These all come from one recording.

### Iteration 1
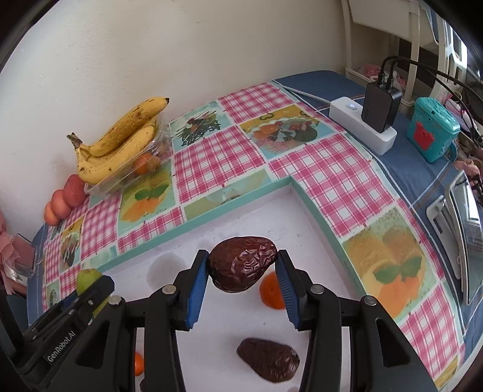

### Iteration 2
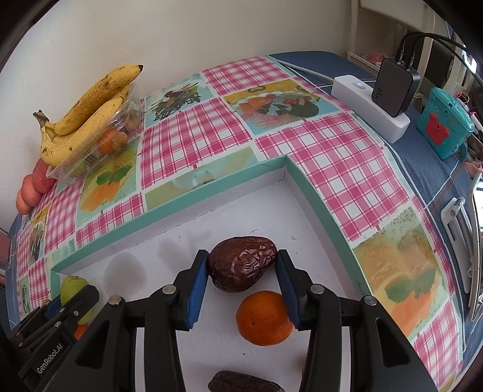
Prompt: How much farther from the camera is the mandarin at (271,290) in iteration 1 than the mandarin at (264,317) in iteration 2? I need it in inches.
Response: 2.0 inches

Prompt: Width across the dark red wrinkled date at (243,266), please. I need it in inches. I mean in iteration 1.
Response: 1.6 inches

